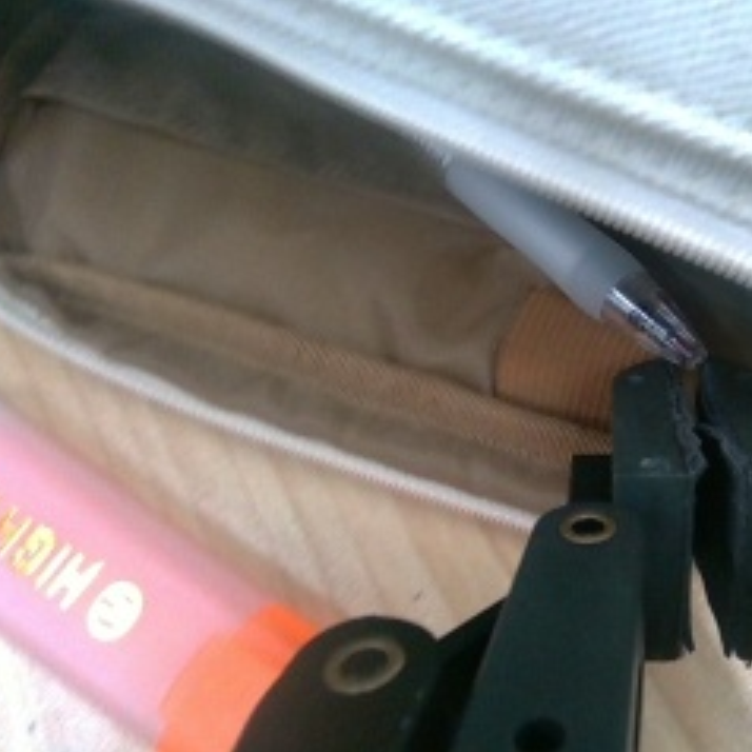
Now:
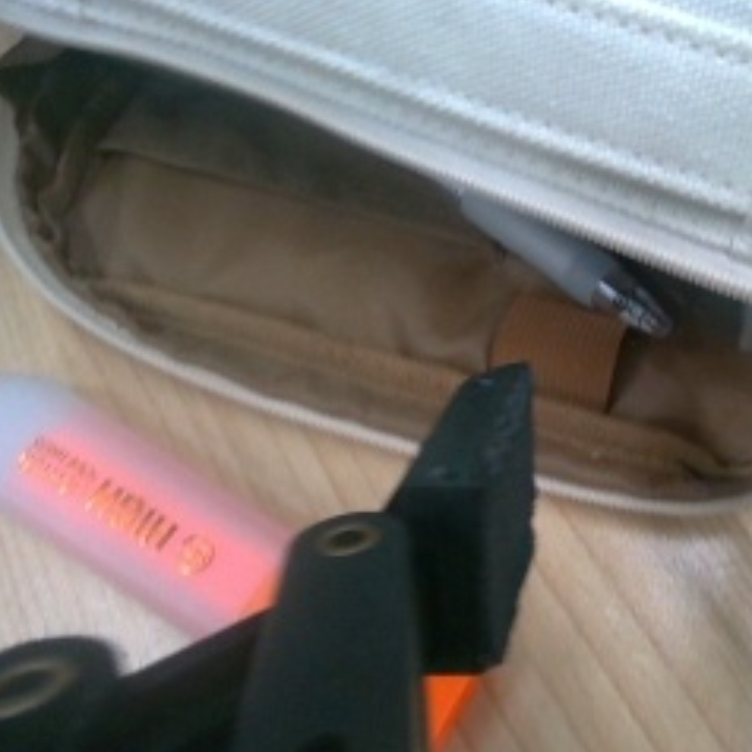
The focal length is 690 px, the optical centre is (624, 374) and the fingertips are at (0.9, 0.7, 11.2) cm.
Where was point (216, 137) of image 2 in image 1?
[171, 86]
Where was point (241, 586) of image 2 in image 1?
[173, 654]
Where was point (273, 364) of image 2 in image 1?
[228, 368]
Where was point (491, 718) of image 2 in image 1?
out of view
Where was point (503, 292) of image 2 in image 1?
[514, 289]
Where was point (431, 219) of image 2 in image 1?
[427, 196]
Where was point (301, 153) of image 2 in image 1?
[270, 107]
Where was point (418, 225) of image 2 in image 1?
[412, 203]
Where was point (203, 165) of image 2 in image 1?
[154, 121]
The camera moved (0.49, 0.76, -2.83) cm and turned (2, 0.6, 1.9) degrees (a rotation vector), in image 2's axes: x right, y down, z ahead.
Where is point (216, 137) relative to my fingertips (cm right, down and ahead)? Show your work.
Match in image 1: (171, 86)
Lens distortion: small
Without the rotation = (171, 86) rotated by (-2, -0.6, -1.9) degrees = (158, 127)
Shift in x = 158 − 216 = -58 px
Pixels from centre = 158 − 624 = -466 px
Depth = (focal length × move right − pixels from centre × move ahead) ÷ shift = (690 × 0.49 − (-466) × (-2.83)) ÷ (-58) = (338.1 − 1318.78) ÷ (-58) = -980.68 ÷ (-58) = 16.9 cm
Right of the camera = (x − centre x) × depth ÷ focal length = (216 − 624) × 16.9 ÷ 690 = -10.0 cm
Down from the camera = (y − centre y) × depth ÷ focal length = (137 − 374) × 16.9 ÷ 690 = -5.8 cm
Offset = (right, down, depth) − fingertips = (-10.0, -5.8, 16.9) − (0.9, 0.7, 11.2) = (-10.9, -6.5, 5.7) cm
Would the fingertips close on that exact spot? no
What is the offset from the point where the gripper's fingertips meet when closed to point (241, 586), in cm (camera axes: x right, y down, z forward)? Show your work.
Match in image 1: (173, 654)
Lens distortion: small
Without the rotation = (173, 654) rotated by (-2, -0.6, -1.9) degrees = (166, 700)
Shift in y = 700 − 586 = 114 px
Pixels from centre = 700 − 374 = 326 px
Depth = (focal length × move down − pixels from centre × move ahead) ÷ shift = (690 × 0.76 − 326 × (-2.83)) ÷ 114 = (524.4 − (-922.58)) ÷ 114 = 1446.98 ÷ 114 = 12.7 cm
Right of the camera = (x − centre x) × depth ÷ focal length = (241 − 624) × 12.7 ÷ 690 = -7.0 cm
Down from the camera = (y − centre y) × depth ÷ focal length = (586 − 374) × 12.7 ÷ 690 = 3.9 cm
Offset = (right, down, depth) − fingertips = (-7.0, 3.9, 12.7) − (0.9, 0.7, 11.2) = (-7.9, 3.2, 1.5) cm
Would the fingertips close on that exact spot? no
